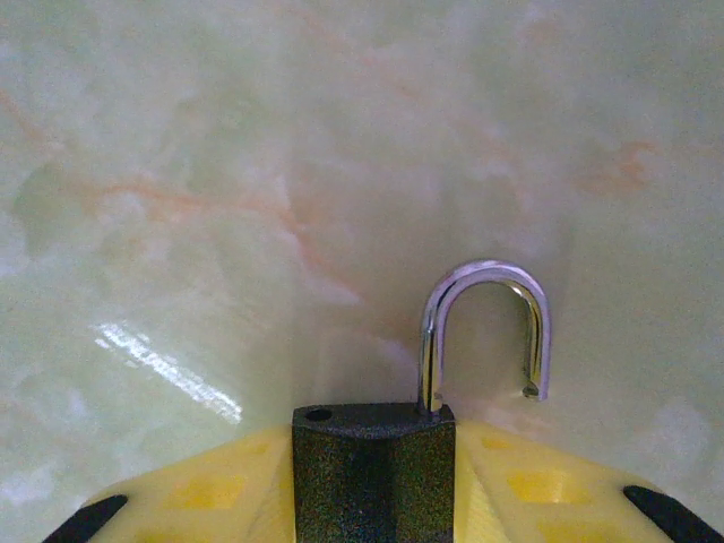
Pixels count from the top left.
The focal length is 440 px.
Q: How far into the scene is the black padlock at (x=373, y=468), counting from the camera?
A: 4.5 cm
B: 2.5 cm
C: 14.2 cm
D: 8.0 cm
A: D
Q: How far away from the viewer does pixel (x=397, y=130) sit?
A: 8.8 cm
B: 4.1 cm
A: A
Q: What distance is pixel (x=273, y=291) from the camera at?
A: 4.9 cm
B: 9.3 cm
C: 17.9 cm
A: B
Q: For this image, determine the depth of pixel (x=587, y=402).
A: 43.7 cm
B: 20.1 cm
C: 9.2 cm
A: C
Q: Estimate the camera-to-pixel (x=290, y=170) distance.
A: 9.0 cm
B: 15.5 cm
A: A
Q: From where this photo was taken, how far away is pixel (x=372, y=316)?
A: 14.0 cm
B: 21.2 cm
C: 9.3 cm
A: C
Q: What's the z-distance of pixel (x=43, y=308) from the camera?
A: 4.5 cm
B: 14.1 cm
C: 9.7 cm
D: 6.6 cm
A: C
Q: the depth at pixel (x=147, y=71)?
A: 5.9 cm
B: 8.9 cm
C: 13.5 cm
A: B
